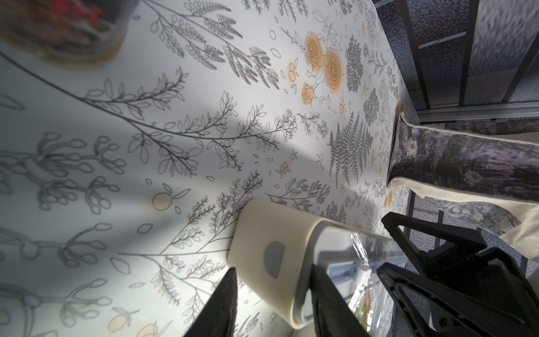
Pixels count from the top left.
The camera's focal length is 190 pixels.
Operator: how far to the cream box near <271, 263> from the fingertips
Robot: 9 mm
